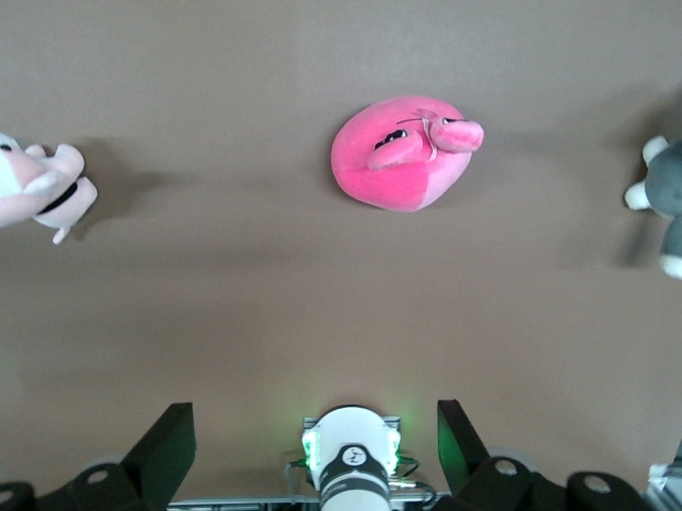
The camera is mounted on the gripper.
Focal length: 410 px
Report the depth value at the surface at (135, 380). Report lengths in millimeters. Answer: 747 mm
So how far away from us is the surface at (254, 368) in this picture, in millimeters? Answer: 748 mm
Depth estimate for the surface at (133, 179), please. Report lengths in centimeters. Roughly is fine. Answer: 62 cm
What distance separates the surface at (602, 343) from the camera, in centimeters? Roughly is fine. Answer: 75 cm
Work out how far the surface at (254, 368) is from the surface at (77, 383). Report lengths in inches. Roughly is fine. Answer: 13 in
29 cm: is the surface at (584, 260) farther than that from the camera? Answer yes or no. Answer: Yes
